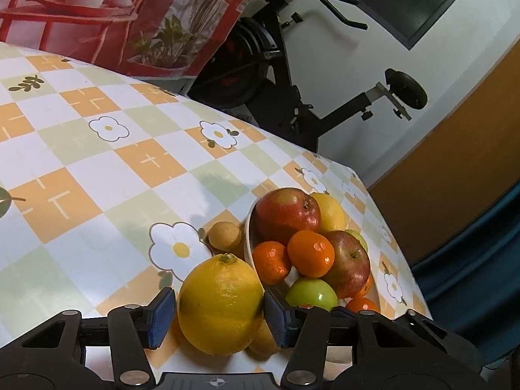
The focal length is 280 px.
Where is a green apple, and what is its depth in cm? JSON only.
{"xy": [313, 295], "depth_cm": 20.5}
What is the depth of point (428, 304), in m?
0.683
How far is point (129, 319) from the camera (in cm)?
9.3
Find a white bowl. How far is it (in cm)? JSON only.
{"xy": [249, 237], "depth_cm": 24.5}
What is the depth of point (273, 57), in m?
1.050
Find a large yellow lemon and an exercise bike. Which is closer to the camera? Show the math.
Large yellow lemon: at (220, 305), depth: about 13.9 cm
Exercise bike: at (284, 85), depth: about 110.7 cm
Comparison: 13.9 < 110.7
Closer to the camera: large yellow lemon
